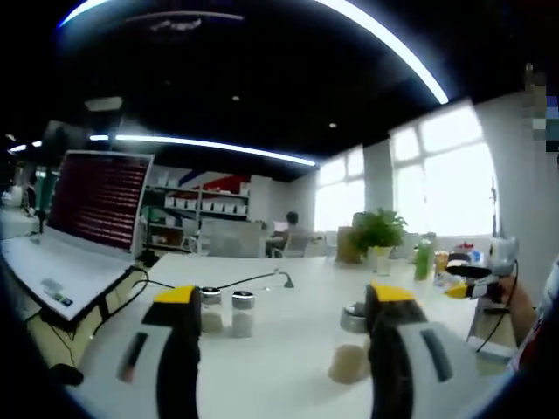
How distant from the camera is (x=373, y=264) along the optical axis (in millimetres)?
935

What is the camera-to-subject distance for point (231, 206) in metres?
5.140

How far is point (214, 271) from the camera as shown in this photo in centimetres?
76.2

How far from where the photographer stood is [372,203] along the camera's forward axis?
296.4 cm

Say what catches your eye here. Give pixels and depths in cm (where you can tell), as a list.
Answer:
- seasoning bottle [351,349]: 16.9 cm
- open laptop [83,223]

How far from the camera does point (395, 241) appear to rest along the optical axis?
95.2 cm

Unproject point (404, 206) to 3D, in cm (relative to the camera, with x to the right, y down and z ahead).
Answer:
(183.0, -0.4, 235.4)

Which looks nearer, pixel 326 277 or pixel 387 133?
pixel 326 277

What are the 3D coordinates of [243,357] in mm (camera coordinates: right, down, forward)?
(-70, 253, 222)

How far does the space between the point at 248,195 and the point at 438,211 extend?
4781mm

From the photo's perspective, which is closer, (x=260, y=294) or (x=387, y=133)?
(x=260, y=294)

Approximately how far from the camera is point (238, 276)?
28.84 inches

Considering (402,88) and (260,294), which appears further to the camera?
(402,88)

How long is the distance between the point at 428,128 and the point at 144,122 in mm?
4922

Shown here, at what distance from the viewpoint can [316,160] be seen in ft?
15.129

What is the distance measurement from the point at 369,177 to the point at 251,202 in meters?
3.504

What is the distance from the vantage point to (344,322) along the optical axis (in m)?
0.189

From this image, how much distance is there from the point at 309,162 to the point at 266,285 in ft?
12.923
